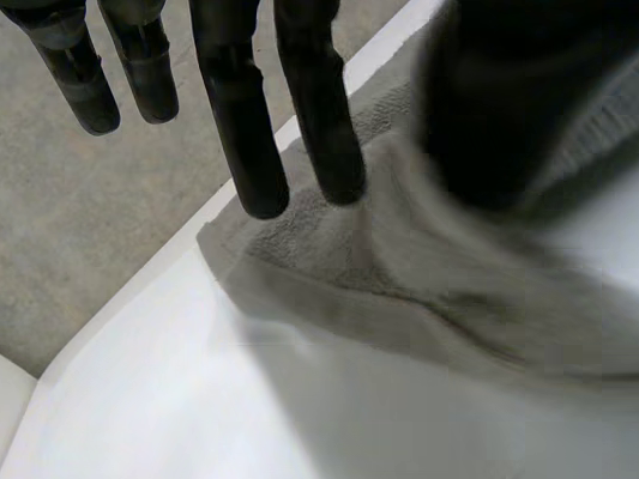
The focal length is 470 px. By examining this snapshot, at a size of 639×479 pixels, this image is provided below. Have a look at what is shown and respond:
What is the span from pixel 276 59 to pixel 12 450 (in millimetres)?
517

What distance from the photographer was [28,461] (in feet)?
1.160

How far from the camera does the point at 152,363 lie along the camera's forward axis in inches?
12.75

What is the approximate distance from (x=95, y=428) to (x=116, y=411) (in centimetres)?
2.2

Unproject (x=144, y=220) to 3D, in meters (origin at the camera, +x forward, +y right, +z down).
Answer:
(0.586, -0.222, -0.024)

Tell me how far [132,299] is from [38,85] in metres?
0.265

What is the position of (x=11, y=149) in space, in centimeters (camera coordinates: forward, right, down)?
(51.8, -35.1, -10.3)

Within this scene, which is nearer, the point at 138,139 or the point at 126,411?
the point at 126,411

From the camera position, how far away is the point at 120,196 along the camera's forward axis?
0.570m

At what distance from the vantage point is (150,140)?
57.0 cm

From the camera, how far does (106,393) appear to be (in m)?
0.342

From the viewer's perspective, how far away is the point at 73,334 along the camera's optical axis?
583 mm

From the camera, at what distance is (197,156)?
0.593 metres

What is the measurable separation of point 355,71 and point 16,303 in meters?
0.499

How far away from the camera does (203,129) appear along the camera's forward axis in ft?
1.932

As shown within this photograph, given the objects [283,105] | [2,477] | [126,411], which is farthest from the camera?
[283,105]

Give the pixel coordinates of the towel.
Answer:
[391,273]

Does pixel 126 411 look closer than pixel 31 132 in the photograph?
Yes
